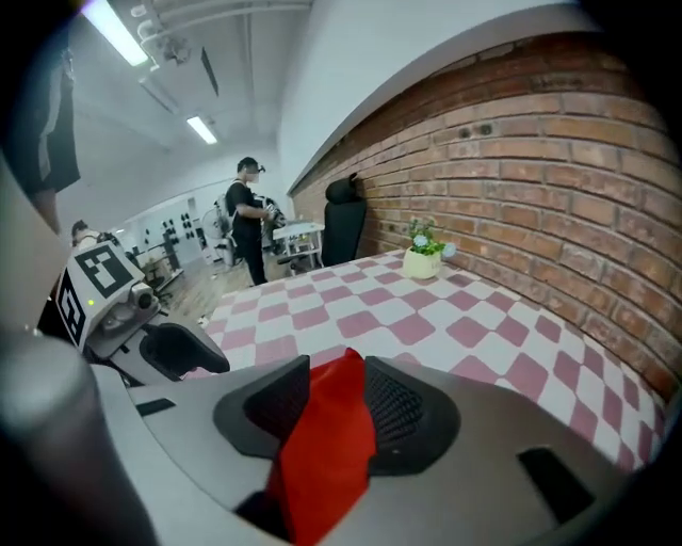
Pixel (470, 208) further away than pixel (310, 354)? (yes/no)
yes
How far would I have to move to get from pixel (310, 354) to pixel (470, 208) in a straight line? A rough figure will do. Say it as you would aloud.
twenty-three inches
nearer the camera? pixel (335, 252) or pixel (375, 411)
pixel (375, 411)
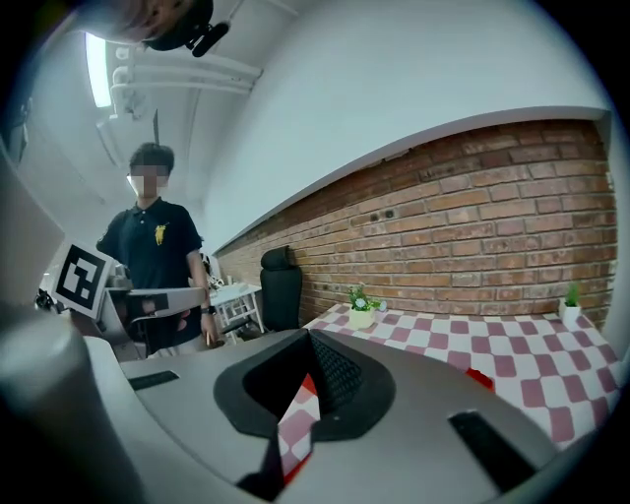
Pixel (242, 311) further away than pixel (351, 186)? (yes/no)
yes
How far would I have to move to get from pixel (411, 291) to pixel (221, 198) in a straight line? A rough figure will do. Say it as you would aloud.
ninety-three inches
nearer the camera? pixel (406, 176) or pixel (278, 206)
pixel (406, 176)
